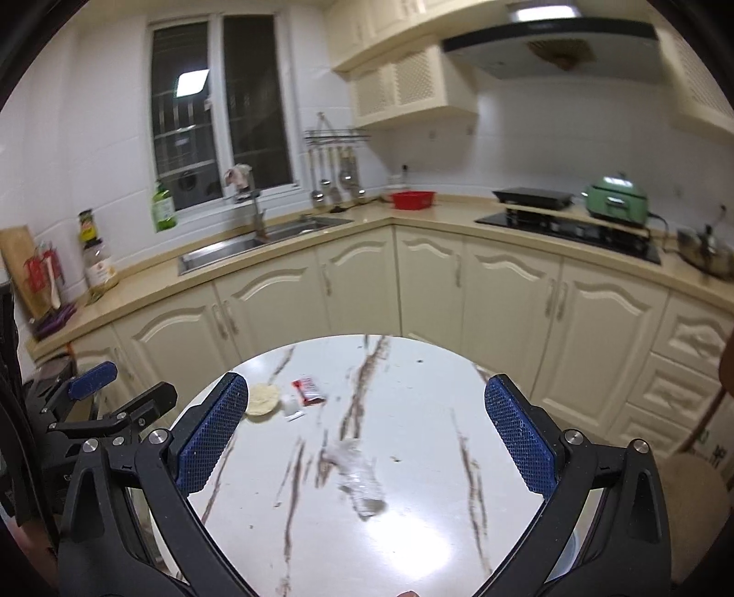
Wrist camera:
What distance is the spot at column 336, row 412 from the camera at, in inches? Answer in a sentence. The spot at column 336, row 412 has a depth from the camera of 16 inches.
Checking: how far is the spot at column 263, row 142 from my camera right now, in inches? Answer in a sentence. From the lens, the spot at column 263, row 142 is about 57 inches away.
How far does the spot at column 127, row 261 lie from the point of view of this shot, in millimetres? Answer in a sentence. Along the camera's viewing axis, the spot at column 127, row 261 is 1059 millimetres out.
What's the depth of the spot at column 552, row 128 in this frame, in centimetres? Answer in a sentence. The distance from the camera to the spot at column 552, row 128 is 97 centimetres.
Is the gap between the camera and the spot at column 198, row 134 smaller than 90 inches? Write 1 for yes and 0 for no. 1
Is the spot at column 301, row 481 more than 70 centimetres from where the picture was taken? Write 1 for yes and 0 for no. 0
